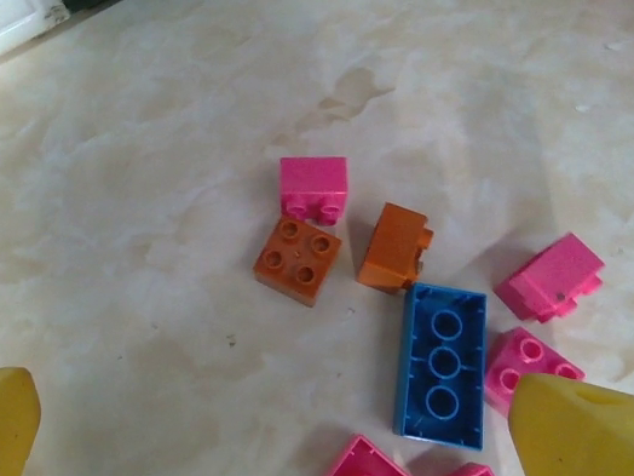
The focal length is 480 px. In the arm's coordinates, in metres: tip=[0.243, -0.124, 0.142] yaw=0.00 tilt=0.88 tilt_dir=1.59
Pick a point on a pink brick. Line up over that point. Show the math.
Pink brick: at (313, 182)
Where the gripper would land: (278, 419)
Offset right in the image: about 0.017 m
Offset up in the image: about 0.101 m
Image right, in the arm's axes = (cos(yaw), sin(yaw)) = (cos(0.00), sin(0.00)) = (1.000, 0.000)
Image up, in the arm's axes = (-sin(yaw), cos(yaw)) = (0.000, 1.000)
Move = offset right * image right + offset up * image up = 0.017 * (1.000, 0.000) + 0.101 * (0.000, 1.000) = (0.017, 0.101) m
Target = tip + move = (0.243, -0.124) + (0.017, 0.101) = (0.260, -0.023) m
Distance to move = sqrt(0.017^2 + 0.101^2) = 0.102 m
Lined up before moving (within 0.02 m)? 0.102 >= 0.02, so no
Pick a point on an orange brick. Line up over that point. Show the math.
Orange brick: at (294, 263)
Where the gripper would land: (278, 419)
Offset right in the image: about 0.008 m
Offset up in the image: about 0.066 m
Image right, in the arm's axes = (cos(yaw), sin(yaw)) = (cos(0.00), sin(0.00)) = (1.000, 0.000)
Image up, in the arm's axes = (-sin(yaw), cos(yaw)) = (0.000, 1.000)
Move = offset right * image right + offset up * image up = 0.008 * (1.000, 0.000) + 0.066 * (0.000, 1.000) = (0.008, 0.066) m
Target = tip + move = (0.243, -0.124) + (0.008, 0.066) = (0.251, -0.058) m
Distance to move = sqrt(0.008^2 + 0.066^2) = 0.066 m
Lined up before moving (within 0.02 m)? 0.066 >= 0.02, so no
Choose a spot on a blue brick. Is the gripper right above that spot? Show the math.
Blue brick: at (439, 396)
Where the gripper would land: (278, 419)
Offset right in the image: about 0.067 m
Offset up in the image: about 0.009 m
Image right, in the arm's axes = (cos(yaw), sin(yaw)) = (cos(0.00), sin(0.00)) = (1.000, 0.000)
Image up, in the arm's axes = (-sin(yaw), cos(yaw)) = (0.000, 1.000)
Move = offset right * image right + offset up * image up = 0.067 * (1.000, 0.000) + 0.009 * (0.000, 1.000) = (0.067, 0.009) m
Target = tip + move = (0.243, -0.124) + (0.067, 0.009) = (0.310, -0.115) m
Distance to move = sqrt(0.067^2 + 0.009^2) = 0.068 m
Lined up (within 0.02 m)? 0.068 >= 0.02, so no
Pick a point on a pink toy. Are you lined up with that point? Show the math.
Pink toy: at (541, 291)
Where the gripper would land: (278, 419)
Offset right in the image: about 0.111 m
Offset up in the image: about 0.049 m
Image right, in the arm's axes = (cos(yaw), sin(yaw)) = (cos(0.00), sin(0.00)) = (1.000, 0.000)
Image up, in the arm's axes = (-sin(yaw), cos(yaw)) = (0.000, 1.000)
Move = offset right * image right + offset up * image up = 0.111 * (1.000, 0.000) + 0.049 * (0.000, 1.000) = (0.111, 0.049) m
Target = tip + move = (0.243, -0.124) + (0.111, 0.049) = (0.354, -0.075) m
Distance to move = sqrt(0.111^2 + 0.049^2) = 0.121 m
Lined up (within 0.02 m)? 0.121 >= 0.02, so no
